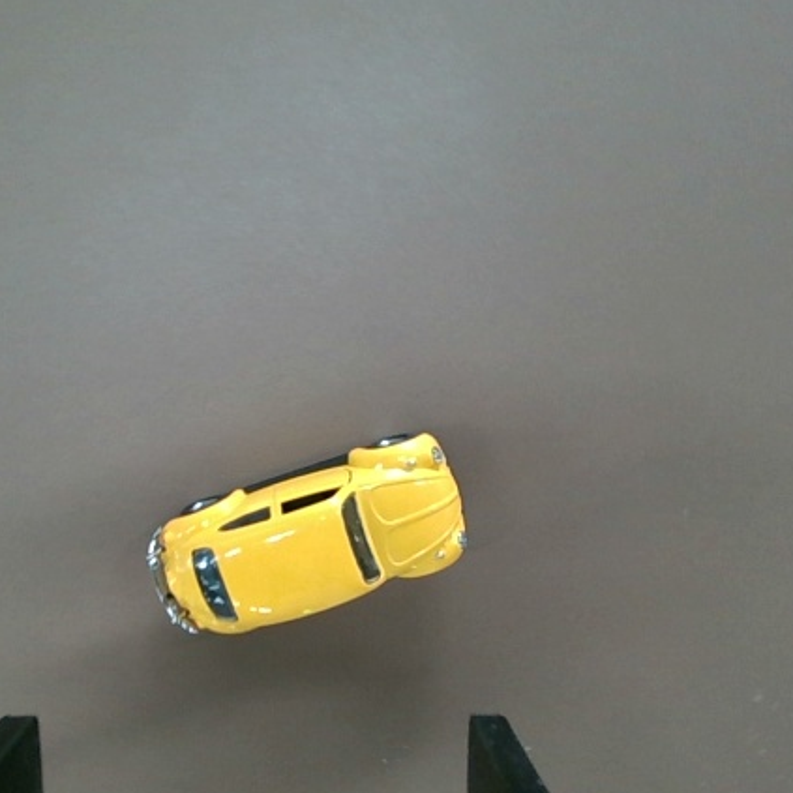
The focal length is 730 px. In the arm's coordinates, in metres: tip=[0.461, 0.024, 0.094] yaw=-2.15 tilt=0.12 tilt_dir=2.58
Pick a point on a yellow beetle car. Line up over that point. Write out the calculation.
Yellow beetle car: pixel (299, 544)
Going straight down, the gripper lands at: (269, 603)
Error right in the image ≈ 0.010 m
Error up in the image ≈ 0.020 m
Image right, in the arm's axes = (cos(yaw), sin(yaw)) = (cos(-2.15), sin(-2.15)) = (-0.547, -0.837)
Image up, in the arm's axes = (-sin(yaw), cos(yaw)) = (0.837, -0.547)
Move = error right * image right + error up * image up = 0.010 * (-0.547, -0.837) + 0.020 * (0.837, -0.547) = (0.011, -0.019) m
Target = tip + move = (0.461, 0.024) + (0.011, -0.019) = (0.472, 0.005) m
Distance to move = sqrt(0.011^2 + (-0.019)^2) = 0.022 m
Lined up before moving (within 0.02 m)? 0.022 >= 0.02, so no
